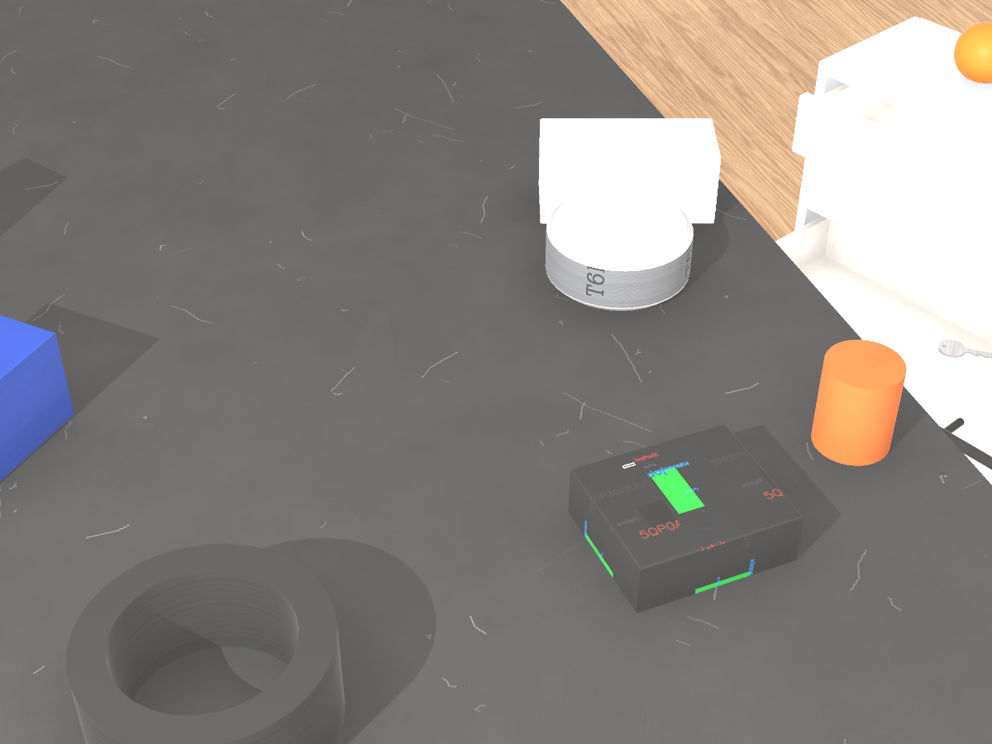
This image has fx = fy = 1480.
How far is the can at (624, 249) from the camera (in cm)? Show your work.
True span ≈ 8.3 cm
Endpoints: (546, 249), (691, 249)
Span in pixels = 691 - 546 = 145 px
Depth = focal length × true span / span in pixels = 1480 × 8.3 / 145 = 84.7 cm
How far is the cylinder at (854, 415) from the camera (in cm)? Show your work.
True span ≈ 6.3 cm
Endpoints: (845, 464), (870, 341)
Span in pixels = √((870 - 845)² + (464 - 341)²) = 126 px
Depth = focal length × true span / span in pixels = 1480 × 6.3 / 126 = 74.0 cm
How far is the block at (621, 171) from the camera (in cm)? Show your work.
True span ≈ 10.9 cm
Endpoints: (539, 171), (719, 171)
Span in pixels = 719 - 539 = 180 px
Depth = focal length × true span / span in pixels = 1480 × 10.9 / 180 = 89.6 cm
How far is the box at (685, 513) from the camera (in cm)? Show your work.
True span ≈ 9.0 cm
Endpoints: (591, 545), (775, 484)
Span in pixels = √((775 - 591)² + (545 - 484)²) = 194 px
Depth = focal length × true span / span in pixels = 1480 × 9.0 / 194 = 68.7 cm
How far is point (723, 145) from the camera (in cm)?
230.1
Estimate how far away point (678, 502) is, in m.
0.678
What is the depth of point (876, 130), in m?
1.499
